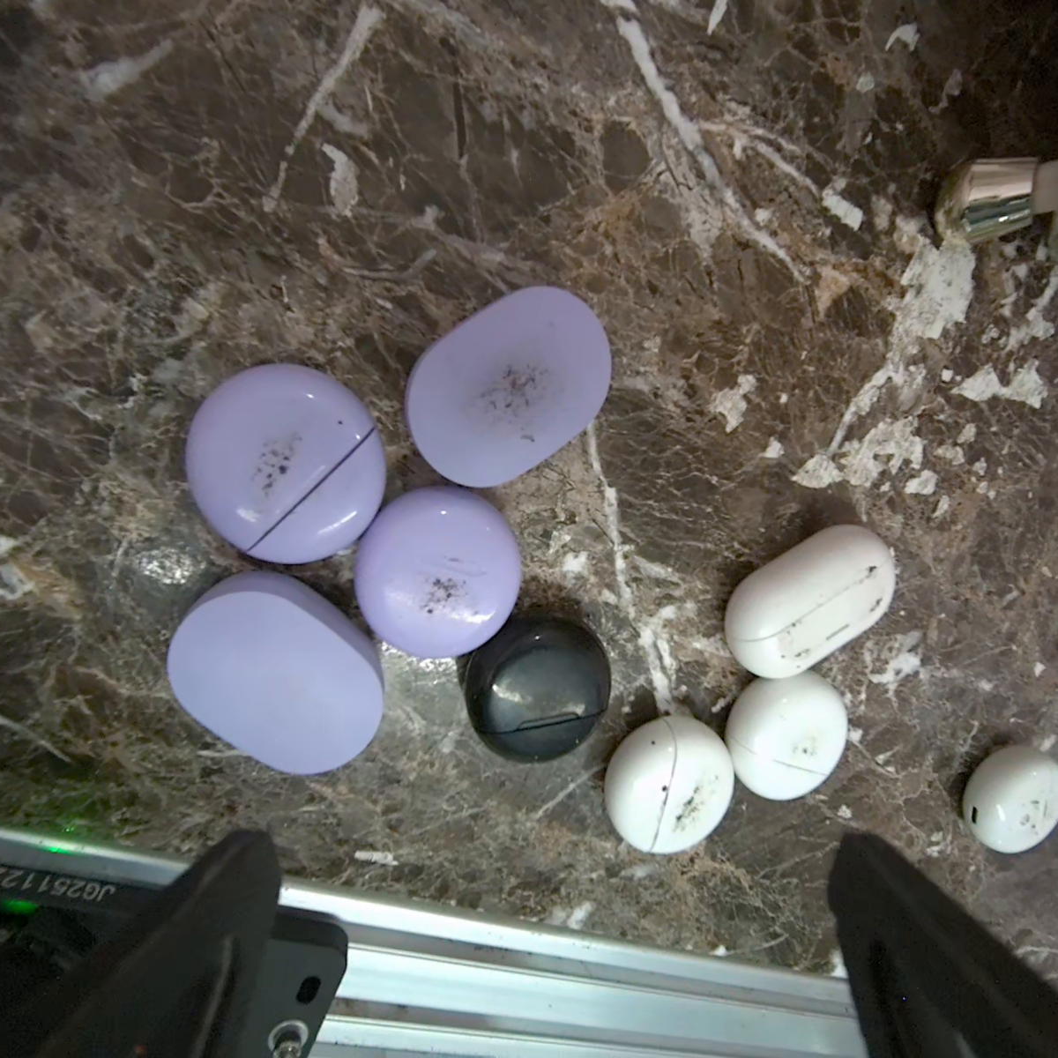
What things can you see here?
Purple, white and black rounded cases, a marbled surface, a metal rail, a shiny metallic fitting, and dark gripper fingers.
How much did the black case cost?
Can't tell from the photo.
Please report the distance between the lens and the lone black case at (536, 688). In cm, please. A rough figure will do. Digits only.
19
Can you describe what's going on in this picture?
Several smooth, rounded cases in purple, white and black sit on a brown marble-patterned surface with pale veins. Many of them have dark smudges or specks on top. Dark gripper fingers and a metal rail show along the bottom, and a shiny metallic fitting pokes in at the right edge.
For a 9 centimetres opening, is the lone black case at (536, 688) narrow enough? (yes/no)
yes
